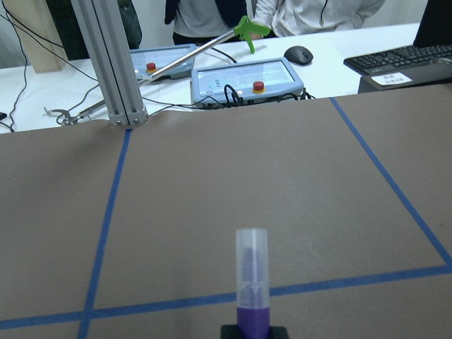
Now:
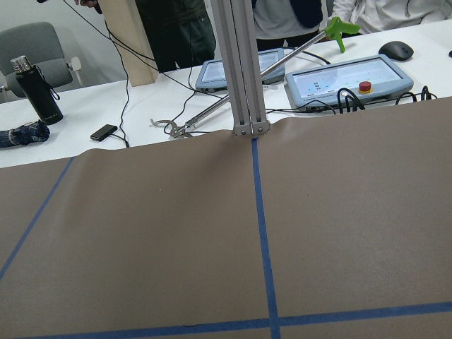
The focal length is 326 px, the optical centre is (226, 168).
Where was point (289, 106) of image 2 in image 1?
[189, 102]
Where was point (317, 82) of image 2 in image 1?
[219, 79]
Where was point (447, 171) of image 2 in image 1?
[295, 166]
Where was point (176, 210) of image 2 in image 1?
[25, 201]
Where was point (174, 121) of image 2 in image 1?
[69, 111]
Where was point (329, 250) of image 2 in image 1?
[165, 241]
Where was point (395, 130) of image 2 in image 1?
[263, 126]
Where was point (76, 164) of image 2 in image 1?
out of view
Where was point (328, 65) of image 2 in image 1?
[233, 64]
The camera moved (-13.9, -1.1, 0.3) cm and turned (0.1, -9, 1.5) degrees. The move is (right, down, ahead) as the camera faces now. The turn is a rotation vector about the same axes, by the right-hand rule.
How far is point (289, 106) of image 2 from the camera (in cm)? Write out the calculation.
In image 1: (189, 102)
Lens distortion: small
Corrected for the turn = (189, 102) rotated by (-0.1, 9, -1.5) degrees = (239, 103)
Disparity in x = 239 - 289 = -50 px
Pixels from centre = 239 - 226 = 13 px
Depth = (focal length * move right - pixels from centre * move ahead) / disparity = (326 * (-13.9) - 13 * 0.3) / (-50) = (-4531.4 - 3.9) / (-50) = -4535.3 / (-50) = 90.7 cm
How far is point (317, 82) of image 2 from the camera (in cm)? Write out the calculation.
In image 1: (219, 79)
Lens distortion: small
Corrected for the turn = (219, 79) rotated by (-0.1, 9, -1.5) degrees = (268, 78)
Disparity in x = 268 - 317 = -49 px
Pixels from centre = 268 - 226 = 42 px
Depth = (focal length * move right - pixels from centre * move ahead) / disparity = (326 * (-13.9) - 42 * 0.3) / (-49) = (-4531.4 - 12.6) / (-49) = -4544 / (-49) = 92.7 cm
